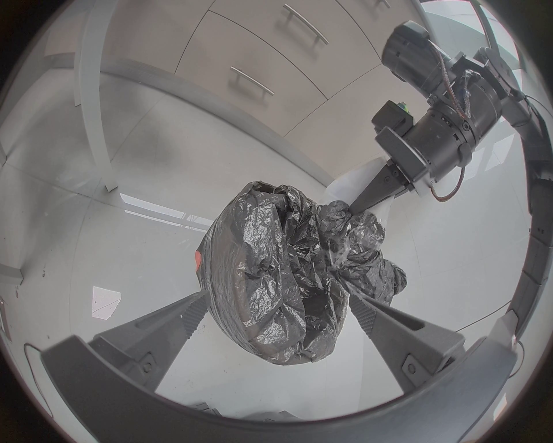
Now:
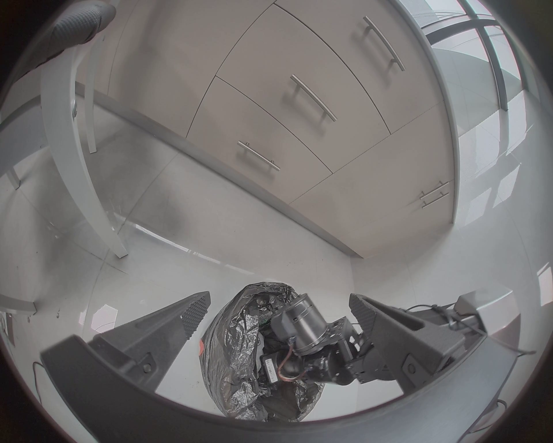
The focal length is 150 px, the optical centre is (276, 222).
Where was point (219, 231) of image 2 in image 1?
[214, 161]
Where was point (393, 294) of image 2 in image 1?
[391, 235]
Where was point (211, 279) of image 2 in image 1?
[209, 207]
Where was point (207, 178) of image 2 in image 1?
[197, 114]
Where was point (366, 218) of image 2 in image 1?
[362, 153]
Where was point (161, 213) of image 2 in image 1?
[151, 146]
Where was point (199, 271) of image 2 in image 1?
[195, 199]
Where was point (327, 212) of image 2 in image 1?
[323, 145]
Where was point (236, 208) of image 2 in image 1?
[230, 142]
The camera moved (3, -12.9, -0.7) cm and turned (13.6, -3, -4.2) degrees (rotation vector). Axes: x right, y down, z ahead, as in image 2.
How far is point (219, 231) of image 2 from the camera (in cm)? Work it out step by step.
In image 1: (214, 161)
Lens distortion: too large to triangulate
Depth ~ 49.4 cm
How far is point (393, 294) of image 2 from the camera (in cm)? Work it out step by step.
In image 1: (391, 235)
Lens distortion: too large to triangulate
Depth ~ 73.2 cm
